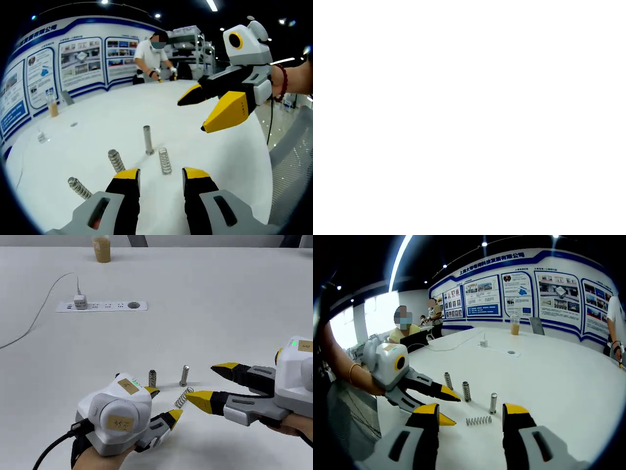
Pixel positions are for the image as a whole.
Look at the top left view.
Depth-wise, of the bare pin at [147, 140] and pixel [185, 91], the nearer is the bare pin at [147, 140].
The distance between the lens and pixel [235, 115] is 0.073 m.
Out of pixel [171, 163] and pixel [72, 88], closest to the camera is pixel [171, 163].
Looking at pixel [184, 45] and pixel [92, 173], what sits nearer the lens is pixel [92, 173].
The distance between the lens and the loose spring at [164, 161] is 0.165 m.
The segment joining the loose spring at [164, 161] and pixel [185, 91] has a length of 0.613 m.
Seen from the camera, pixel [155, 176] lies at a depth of 0.147 m.
